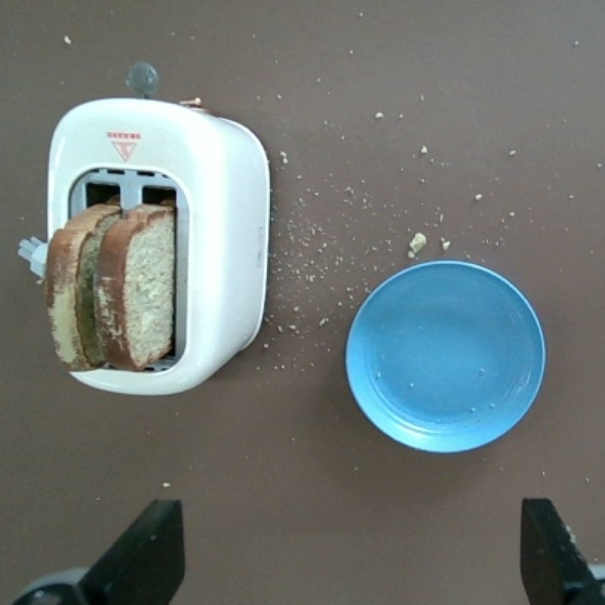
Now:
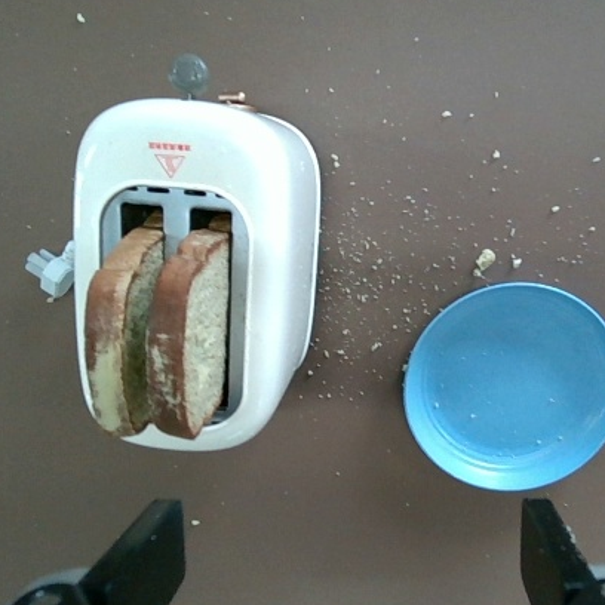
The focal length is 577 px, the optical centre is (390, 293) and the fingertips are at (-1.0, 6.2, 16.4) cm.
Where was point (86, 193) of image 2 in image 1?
[57, 176]
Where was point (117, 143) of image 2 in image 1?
[82, 133]
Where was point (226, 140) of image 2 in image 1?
[169, 129]
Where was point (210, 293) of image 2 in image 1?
[153, 252]
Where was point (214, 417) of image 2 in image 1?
[161, 363]
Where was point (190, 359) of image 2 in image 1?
[132, 301]
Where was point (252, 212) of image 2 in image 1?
[192, 189]
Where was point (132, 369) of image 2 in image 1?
[86, 311]
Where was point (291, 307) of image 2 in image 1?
[233, 274]
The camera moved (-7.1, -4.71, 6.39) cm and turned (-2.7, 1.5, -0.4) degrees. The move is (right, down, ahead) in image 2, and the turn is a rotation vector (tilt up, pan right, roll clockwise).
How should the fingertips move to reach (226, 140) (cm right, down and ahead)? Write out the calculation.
Same point in image 1: (169, 129)
Lens distortion: small
With the camera's turn undone = (169, 129) rotated by (2.7, -1.5, 0.4) degrees = (149, 96)
Parallax in x = 149 − 226 = -77 px
Pixels from centre = 149 − 390 = -241 px
Depth = (focal length × move right − pixels from centre × move ahead) / parallax = (577 × (-7.1) − (-241) × 6.39) / (-77) = (-4096.7 − (-1539.99)) / (-77) = -2556.71 / (-77) = 33.2 cm
Right of the camera = (x − centre x) × depth / focal length = (226 − 390) × 33.2 / 577 = -9.4 cm
Down from the camera = (y − centre y) × depth / focal length = (140 − 293) × 33.2 / 577 = -8.8 cm
From the fingertips = (right, down, depth) − fingertips = (-9.4, -8.8, 33.2) − (-1.0, 6.2, 16.4) = (-8.4, -15.0, 16.8) cm
Between the fingers? no
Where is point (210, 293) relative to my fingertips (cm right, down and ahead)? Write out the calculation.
Same point in image 1: (153, 252)
Lens distortion: small
With the camera's turn undone = (153, 252) rotated by (2.7, -1.5, 0.4) degrees = (134, 222)
Parallax in x = 134 − 210 = -76 px
Pixels from centre = 134 − 390 = -256 px
Depth = (focal length × move right − pixels from centre × move ahead) / parallax = (577 × (-7.1) − (-256) × 6.39) / (-76) = (-4096.7 − (-1635.84)) / (-76) = -2460.86 / (-76) = 32.4 cm
Right of the camera = (x − centre x) × depth / focal length = (210 − 390) × 32.4 / 577 = -10.1 cm
Down from the camera = (y − centre y) × depth / focal length = (293 − 293) × 32.4 / 577 = 0.0 cm
From the fingertips = (right, down, depth) − fingertips = (-10.1, 0.0, 32.4) − (-1.0, 6.2, 16.4) = (-9.1, -6.2, 16.0) cm
Between the fingers? no
